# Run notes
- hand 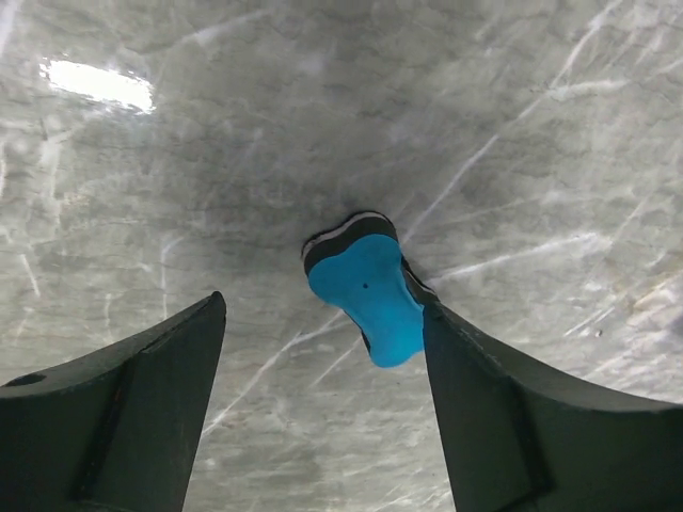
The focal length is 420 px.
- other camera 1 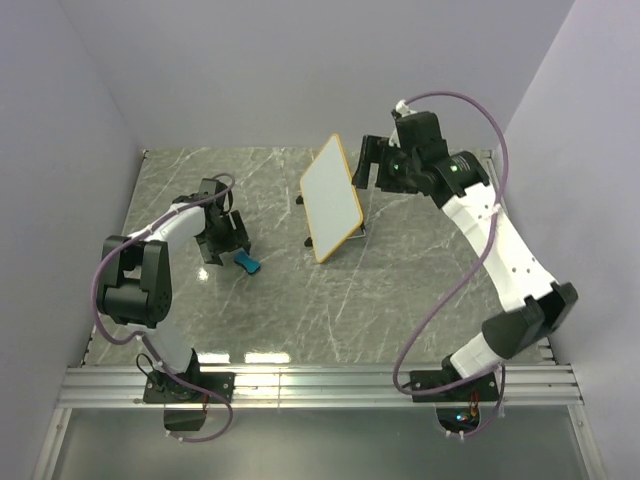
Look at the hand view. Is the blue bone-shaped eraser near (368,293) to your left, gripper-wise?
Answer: nope
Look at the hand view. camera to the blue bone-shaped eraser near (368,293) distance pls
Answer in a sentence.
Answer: Relative to the camera, the blue bone-shaped eraser near (368,293) sits at a depth of 16.0 cm.
